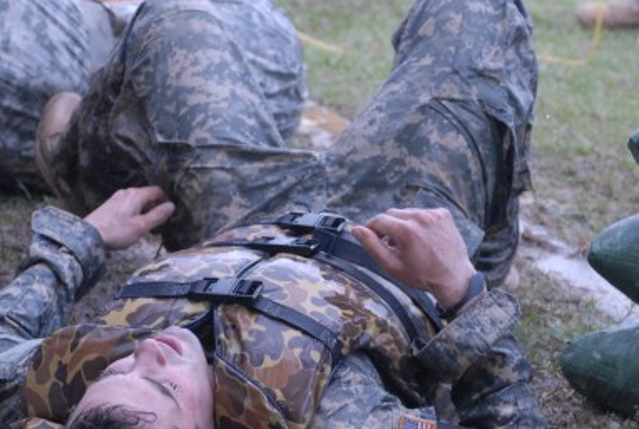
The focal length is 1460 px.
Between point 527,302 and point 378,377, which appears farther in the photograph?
point 527,302

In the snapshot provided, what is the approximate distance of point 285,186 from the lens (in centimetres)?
321

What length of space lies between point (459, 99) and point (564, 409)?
74cm

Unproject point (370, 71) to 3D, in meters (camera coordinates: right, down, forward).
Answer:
(0.22, -0.61, 6.28)

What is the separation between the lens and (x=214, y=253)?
9.36ft

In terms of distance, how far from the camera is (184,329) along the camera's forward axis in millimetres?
2574

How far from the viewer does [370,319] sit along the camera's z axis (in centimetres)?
268

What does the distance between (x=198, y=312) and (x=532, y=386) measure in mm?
1063

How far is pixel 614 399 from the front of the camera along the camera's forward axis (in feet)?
10.5

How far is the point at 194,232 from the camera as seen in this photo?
328cm

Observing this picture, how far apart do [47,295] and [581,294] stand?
1.62 m

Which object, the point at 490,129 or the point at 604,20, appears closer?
the point at 490,129

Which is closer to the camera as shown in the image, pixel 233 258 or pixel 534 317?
pixel 233 258

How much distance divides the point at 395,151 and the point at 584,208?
1.71 m

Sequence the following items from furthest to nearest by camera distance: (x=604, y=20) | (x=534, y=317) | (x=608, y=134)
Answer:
1. (x=604, y=20)
2. (x=608, y=134)
3. (x=534, y=317)

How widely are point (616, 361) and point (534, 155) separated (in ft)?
7.12

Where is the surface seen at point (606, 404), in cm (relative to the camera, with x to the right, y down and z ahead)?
(64, 43, 325)

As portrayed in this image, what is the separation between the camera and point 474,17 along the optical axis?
3329mm

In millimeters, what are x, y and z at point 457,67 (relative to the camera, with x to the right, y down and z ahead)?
(310, -328, 3276)

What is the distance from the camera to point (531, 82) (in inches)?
134

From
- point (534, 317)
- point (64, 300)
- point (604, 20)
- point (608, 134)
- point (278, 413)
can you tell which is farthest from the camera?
point (604, 20)

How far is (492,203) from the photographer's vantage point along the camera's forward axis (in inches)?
133

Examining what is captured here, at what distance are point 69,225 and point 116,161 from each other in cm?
33
